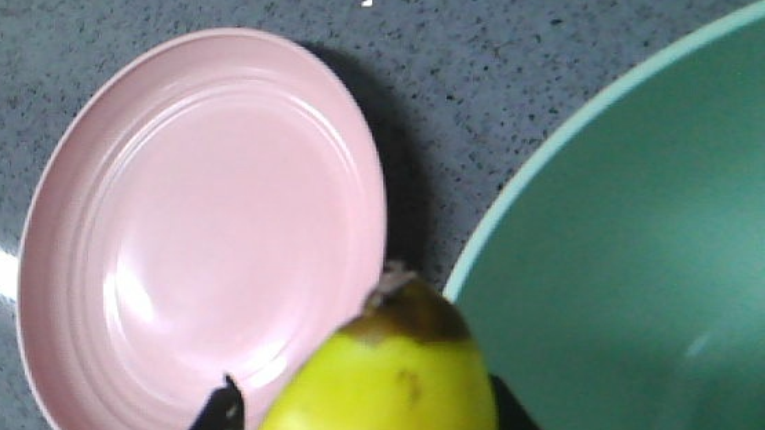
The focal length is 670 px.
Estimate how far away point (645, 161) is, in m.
0.16
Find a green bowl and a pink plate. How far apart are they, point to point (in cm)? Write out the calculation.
Green bowl: pixel (607, 283), depth ≈ 18.5 cm
Pink plate: pixel (206, 226), depth ≈ 30.9 cm
Offset in the image plane ≈ 13.4 cm
Depth offset = 30.9 - 18.5 = 12.4 cm
Distance = sqrt(offset in the image plane^2 + depth offset^2) = sqrt(13.4^2 + 12.4^2) = 18.3 cm
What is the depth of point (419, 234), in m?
0.26
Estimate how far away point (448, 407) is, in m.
0.08
